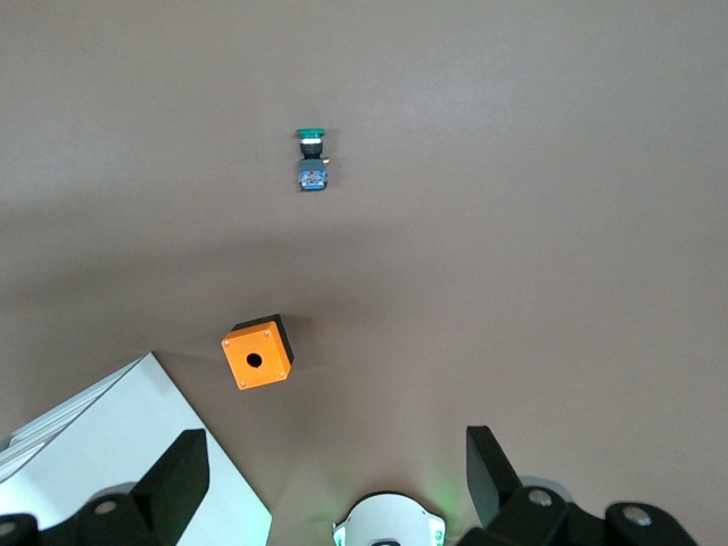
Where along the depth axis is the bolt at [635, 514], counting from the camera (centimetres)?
approx. 9.4 centimeters

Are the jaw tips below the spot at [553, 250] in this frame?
yes

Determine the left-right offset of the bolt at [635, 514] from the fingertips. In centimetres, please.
6.8 centimeters right

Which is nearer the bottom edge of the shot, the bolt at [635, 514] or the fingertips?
the bolt at [635, 514]

